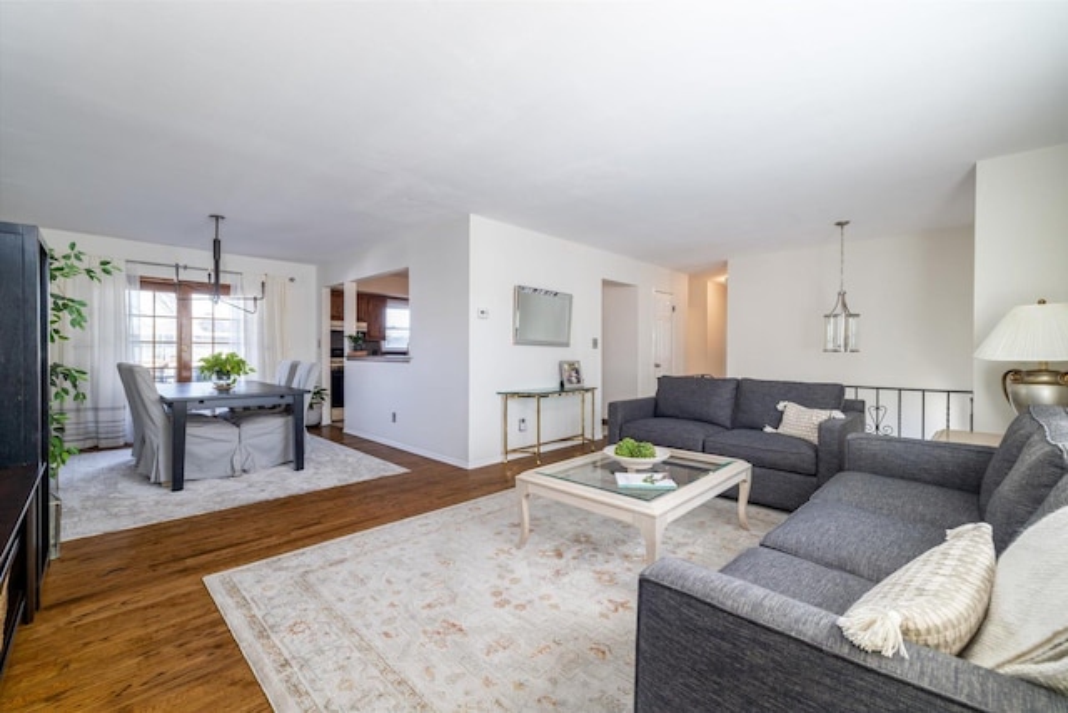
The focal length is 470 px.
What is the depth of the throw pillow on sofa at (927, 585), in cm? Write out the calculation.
Endpoints: (845, 638), (991, 527)
Physical size ≈ 31.9 cm
Size in the image = sqrt((991 - 845)^2 + (638 - 527)^2) = 183 px
Distance from the camera = focal length * physical size / size in the image = 470 * 31.9 / 183 = 81.9 cm
